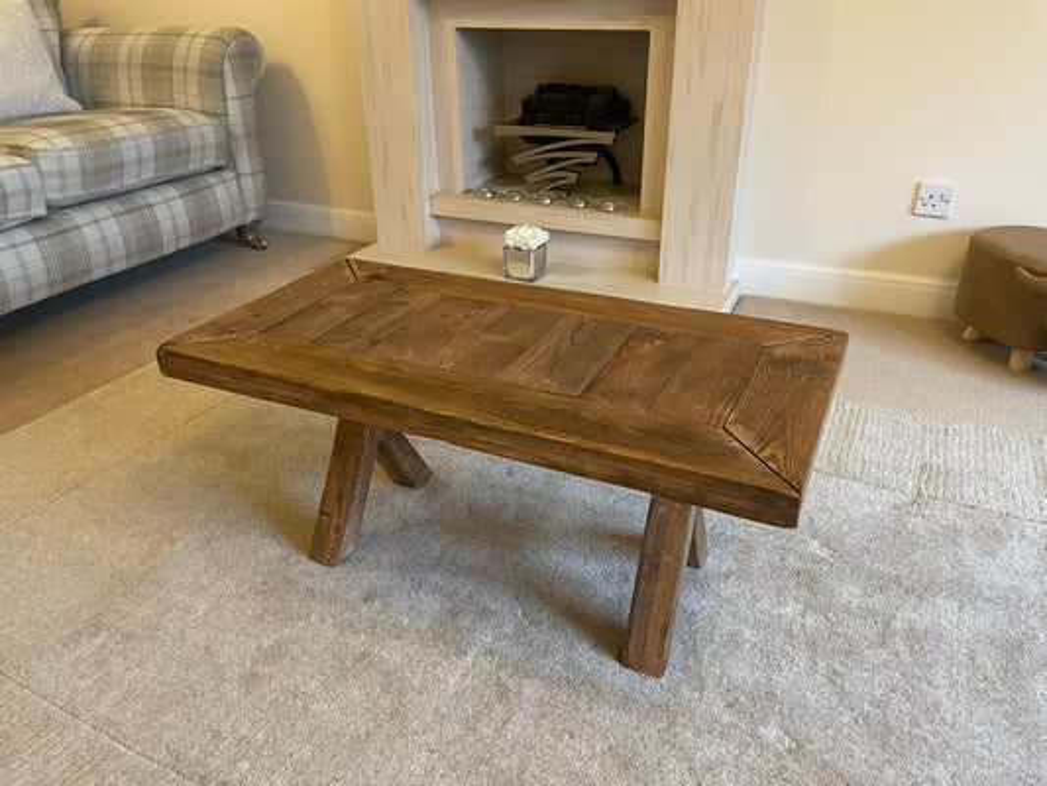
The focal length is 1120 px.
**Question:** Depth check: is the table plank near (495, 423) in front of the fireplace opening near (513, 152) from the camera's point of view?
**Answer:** Yes.

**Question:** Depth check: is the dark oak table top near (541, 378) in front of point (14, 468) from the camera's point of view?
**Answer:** Yes.

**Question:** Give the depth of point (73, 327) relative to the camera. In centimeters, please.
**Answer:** It's 269.5 cm away.

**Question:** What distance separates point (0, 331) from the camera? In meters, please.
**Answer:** 2.664 m or so.

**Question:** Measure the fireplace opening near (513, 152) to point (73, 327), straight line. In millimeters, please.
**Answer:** Close to 1251 mm.

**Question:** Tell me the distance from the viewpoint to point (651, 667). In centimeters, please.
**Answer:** I'd say 166.8 cm.

